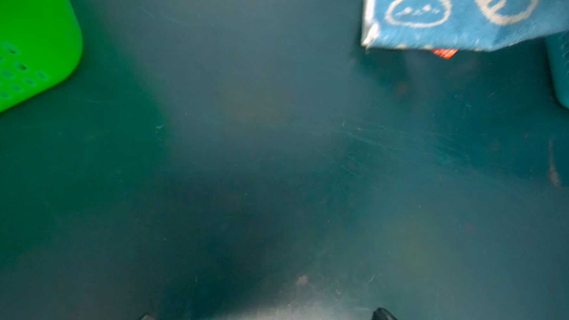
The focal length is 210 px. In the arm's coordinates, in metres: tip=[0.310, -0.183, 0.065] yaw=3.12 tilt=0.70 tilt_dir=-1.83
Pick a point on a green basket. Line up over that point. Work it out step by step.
Green basket: pixel (22, 36)
Where the gripper would land: (245, 287)
Gap right in the picture ≈ -0.119 m
Gap up in the picture ≈ 0.122 m
Picture right, in the arm's axes = (cos(yaw), sin(yaw)) = (cos(3.12), sin(3.12)) = (-1.000, 0.022)
Picture up, in the arm's axes = (-sin(yaw), cos(yaw)) = (-0.022, -1.000)
Move = gap right · picture right + gap up · picture up = -0.119 · (-1.000, 0.022) + 0.122 · (-0.022, -1.000) = (0.116, -0.125) m
New position = tip + move = (0.310, -0.183) + (0.116, -0.125) = (0.426, -0.308) m
Length of the move = √(0.116² + (-0.125)²) = 0.171 m
Lined up to begin with (within 0.02 m)? 0.171 ≥ 0.02, so no
